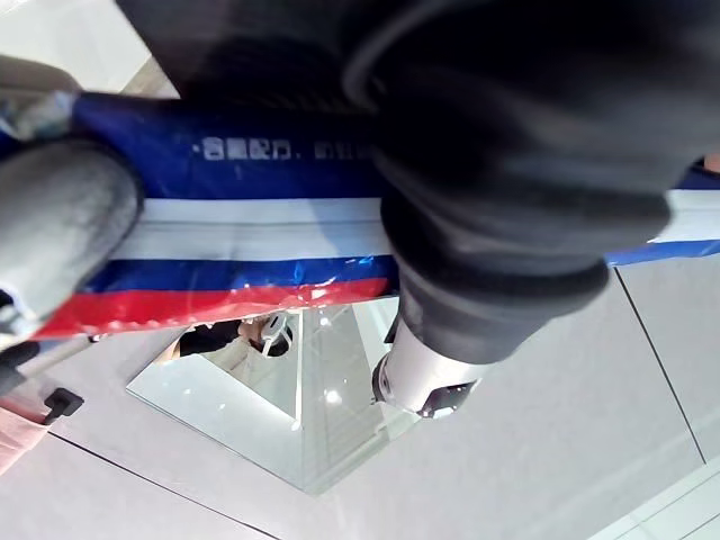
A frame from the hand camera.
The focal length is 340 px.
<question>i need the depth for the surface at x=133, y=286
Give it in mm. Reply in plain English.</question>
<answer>The distance between the lens and the surface at x=133, y=286 is 79 millimeters.</answer>
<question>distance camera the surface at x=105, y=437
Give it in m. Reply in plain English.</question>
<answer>Measured from the camera, the surface at x=105, y=437 is 0.753 meters away.</answer>
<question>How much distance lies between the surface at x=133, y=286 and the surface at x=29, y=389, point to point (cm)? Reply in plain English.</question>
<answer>The distance from the surface at x=133, y=286 to the surface at x=29, y=389 is 88.0 centimeters.</answer>
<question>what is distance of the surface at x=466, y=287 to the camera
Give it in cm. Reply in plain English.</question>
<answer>The surface at x=466, y=287 is at a depth of 6.8 centimeters.</answer>
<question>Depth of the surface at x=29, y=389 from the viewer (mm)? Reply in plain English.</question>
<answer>Relative to the camera, the surface at x=29, y=389 sits at a depth of 669 millimeters.</answer>
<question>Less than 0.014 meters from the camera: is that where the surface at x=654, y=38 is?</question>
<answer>no</answer>
